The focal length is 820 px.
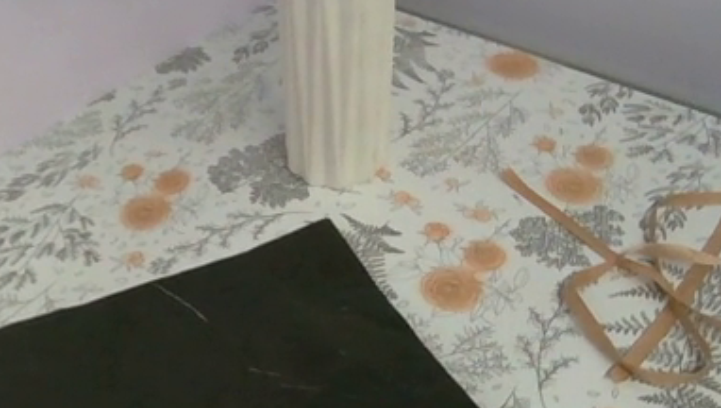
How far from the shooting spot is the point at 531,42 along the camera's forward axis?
88.9cm

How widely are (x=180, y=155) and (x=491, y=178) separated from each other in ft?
0.827

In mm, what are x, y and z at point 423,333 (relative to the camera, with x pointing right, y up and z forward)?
(38, -83, 537)

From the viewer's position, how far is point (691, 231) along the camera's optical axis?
2.020 ft

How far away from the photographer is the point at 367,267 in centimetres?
58.1

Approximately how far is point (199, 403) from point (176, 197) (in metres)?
0.203

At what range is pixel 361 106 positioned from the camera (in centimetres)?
60.3

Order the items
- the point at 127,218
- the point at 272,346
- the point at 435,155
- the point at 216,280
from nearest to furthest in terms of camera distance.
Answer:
the point at 272,346, the point at 216,280, the point at 127,218, the point at 435,155

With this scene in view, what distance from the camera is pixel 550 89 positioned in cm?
75.4

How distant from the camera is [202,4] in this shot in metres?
0.816

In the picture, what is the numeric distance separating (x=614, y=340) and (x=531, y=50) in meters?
0.354

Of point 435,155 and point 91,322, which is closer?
point 91,322

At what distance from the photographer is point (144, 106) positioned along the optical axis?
73.3cm

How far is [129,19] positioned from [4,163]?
0.590 feet

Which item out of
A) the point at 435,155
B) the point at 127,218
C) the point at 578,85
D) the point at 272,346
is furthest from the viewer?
the point at 578,85

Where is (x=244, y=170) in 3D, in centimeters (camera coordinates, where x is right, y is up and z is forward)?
(-9.6, 2.7, 66.2)

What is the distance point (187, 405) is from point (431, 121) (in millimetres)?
340

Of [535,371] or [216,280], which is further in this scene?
[216,280]

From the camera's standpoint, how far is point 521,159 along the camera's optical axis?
676 millimetres

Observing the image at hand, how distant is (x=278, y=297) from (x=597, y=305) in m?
0.207

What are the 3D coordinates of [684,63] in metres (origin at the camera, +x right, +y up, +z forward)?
(0.286, 0.126, 0.806)

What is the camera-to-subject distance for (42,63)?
2.237ft

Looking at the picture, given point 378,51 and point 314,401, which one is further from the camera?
point 378,51
